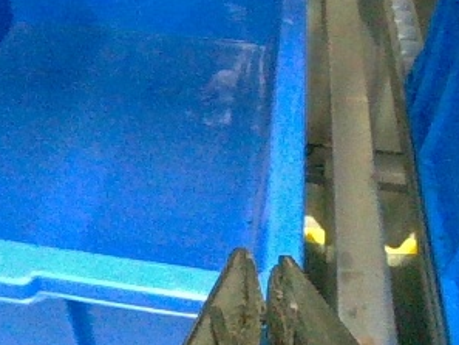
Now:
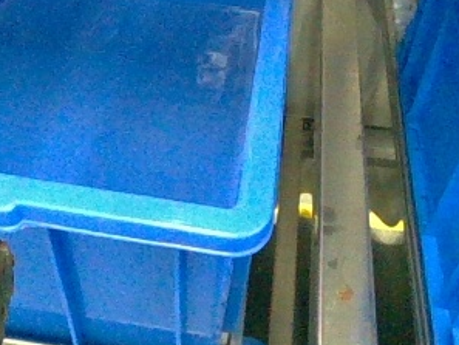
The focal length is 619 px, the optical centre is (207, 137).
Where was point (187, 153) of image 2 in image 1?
[198, 196]
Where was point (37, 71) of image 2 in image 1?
[42, 112]
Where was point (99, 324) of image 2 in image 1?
out of view
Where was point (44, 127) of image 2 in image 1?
[50, 171]
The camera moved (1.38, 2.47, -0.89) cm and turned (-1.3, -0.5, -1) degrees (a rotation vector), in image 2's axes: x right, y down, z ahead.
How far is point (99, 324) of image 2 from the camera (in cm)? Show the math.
In image 1: out of view, so can't triangulate
Depth ≈ 39.2 cm
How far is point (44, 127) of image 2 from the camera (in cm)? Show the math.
In image 1: (50, 171)
Lens distortion: small
Corrected for the turn = (50, 171) rotated by (1.3, 0.5, 1) degrees = (55, 154)
Disparity in y = 154 - 127 = 27 px
Pixels from centre = 154 - 137 = 17 px
Depth = (focal length · move down - pixels from centre · move ahead) / disparity = (619 · 2.47 - 17 · (-0.89)) / 27 = (1528.93 - (-15.13)) / 27 = 1544.06 / 27 = 57.2 cm
